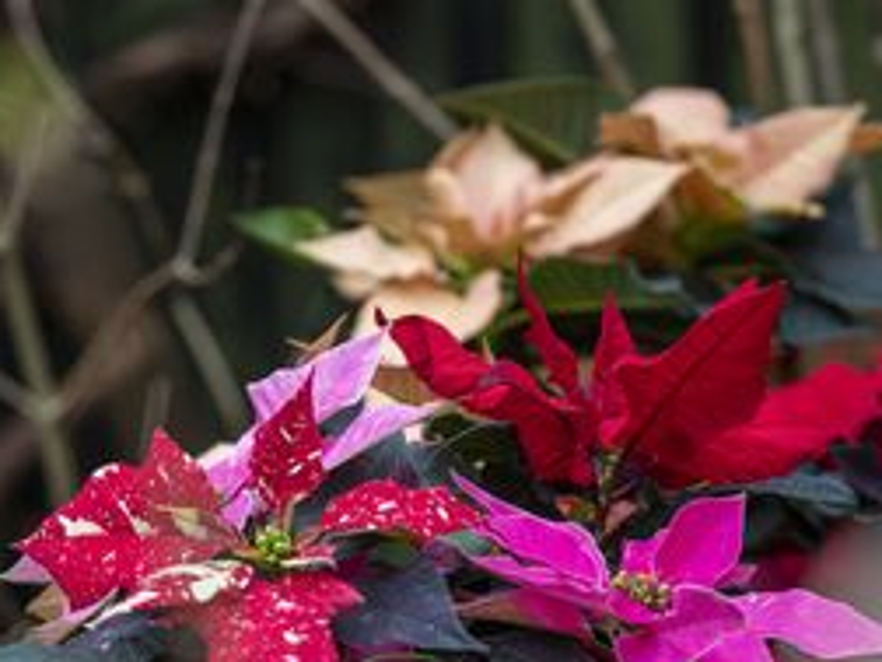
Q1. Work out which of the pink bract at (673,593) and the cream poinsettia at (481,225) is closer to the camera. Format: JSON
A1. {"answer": "pink bract"}

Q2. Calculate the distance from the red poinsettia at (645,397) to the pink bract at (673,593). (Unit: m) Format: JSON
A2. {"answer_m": 0.08}

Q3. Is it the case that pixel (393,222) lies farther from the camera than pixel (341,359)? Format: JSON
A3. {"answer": true}

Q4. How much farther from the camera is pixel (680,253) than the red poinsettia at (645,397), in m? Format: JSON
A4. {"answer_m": 0.36}

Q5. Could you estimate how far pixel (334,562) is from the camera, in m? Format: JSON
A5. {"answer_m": 1.33}

